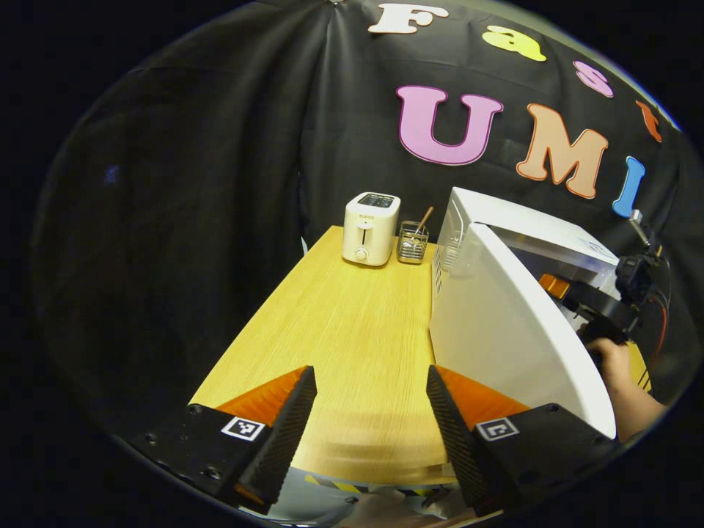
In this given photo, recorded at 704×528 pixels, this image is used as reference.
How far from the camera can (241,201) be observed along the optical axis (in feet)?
1.852

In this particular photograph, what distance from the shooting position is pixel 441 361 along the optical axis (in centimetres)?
32.0

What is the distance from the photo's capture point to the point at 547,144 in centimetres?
43.1

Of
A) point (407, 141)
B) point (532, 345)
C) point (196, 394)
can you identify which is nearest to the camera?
point (532, 345)

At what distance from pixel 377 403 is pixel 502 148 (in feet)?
2.599

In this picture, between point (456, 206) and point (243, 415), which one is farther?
point (456, 206)

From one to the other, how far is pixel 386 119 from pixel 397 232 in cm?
42.7

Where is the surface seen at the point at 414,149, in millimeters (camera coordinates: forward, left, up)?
(642, -189, 412)

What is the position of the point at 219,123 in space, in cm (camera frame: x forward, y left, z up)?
(38.4, 31.7, 36.8)

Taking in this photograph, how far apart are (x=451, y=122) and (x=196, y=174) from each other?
2.320 ft

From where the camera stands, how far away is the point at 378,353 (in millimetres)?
366

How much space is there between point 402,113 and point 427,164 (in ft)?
0.693

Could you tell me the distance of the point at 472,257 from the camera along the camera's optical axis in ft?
0.908

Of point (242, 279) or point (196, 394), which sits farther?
point (242, 279)

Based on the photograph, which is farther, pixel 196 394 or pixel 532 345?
pixel 196 394

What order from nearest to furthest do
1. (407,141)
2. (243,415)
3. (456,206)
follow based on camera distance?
(243,415) < (456,206) < (407,141)

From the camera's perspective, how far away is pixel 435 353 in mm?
351

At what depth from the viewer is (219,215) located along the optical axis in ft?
1.670

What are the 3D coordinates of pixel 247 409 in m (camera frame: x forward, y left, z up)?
(0.083, 0.052, -0.077)

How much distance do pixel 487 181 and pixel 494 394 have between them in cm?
73.2

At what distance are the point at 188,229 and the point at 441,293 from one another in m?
0.553

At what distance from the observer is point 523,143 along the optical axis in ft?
1.553

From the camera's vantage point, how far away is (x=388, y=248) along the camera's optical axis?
1.962 feet
